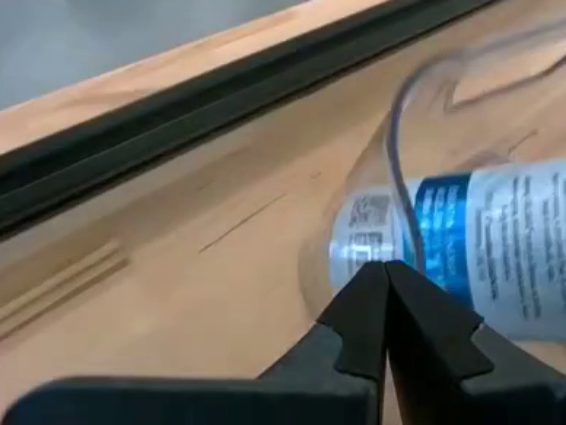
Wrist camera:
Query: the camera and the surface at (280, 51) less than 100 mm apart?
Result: No.
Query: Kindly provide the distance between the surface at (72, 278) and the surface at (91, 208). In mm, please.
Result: 26
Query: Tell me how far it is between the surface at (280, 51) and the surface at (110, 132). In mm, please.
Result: 79
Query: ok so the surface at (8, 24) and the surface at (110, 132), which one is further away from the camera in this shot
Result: surface at (8, 24)
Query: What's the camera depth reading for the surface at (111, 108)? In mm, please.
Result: 180
